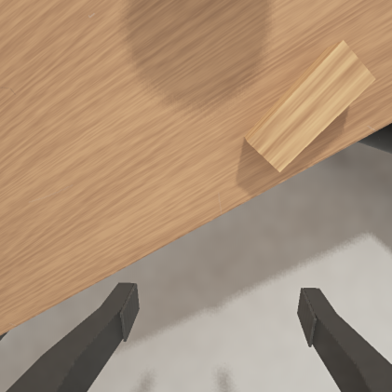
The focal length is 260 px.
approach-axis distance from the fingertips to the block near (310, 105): 6 centimetres
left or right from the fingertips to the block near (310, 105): right
